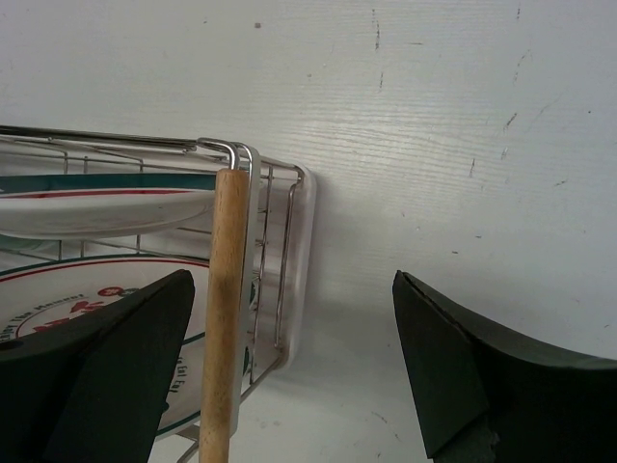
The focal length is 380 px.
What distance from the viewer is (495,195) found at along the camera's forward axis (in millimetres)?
298

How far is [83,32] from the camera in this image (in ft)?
1.315

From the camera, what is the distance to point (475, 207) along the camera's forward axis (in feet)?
0.992

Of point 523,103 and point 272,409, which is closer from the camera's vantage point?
point 523,103

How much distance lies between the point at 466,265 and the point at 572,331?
0.092 metres

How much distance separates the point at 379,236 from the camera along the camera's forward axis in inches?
12.86

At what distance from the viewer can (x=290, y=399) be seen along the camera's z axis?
363 millimetres

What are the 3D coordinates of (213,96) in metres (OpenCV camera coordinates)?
(-0.092, -0.135, 0.362)

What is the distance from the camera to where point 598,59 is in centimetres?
27.1

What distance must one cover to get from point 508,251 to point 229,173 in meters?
0.238

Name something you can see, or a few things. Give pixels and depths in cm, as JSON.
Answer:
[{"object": "wooden handle", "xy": [224, 309], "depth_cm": 17.2}]

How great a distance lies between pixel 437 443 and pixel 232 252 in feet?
0.354

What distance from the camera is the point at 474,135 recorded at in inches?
11.76

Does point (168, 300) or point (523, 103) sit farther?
point (523, 103)

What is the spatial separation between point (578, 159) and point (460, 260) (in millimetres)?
114

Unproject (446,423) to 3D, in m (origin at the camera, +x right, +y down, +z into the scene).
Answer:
(0.035, 0.047, 0.095)

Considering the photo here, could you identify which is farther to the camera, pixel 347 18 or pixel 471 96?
pixel 347 18

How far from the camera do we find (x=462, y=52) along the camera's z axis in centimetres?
29.6
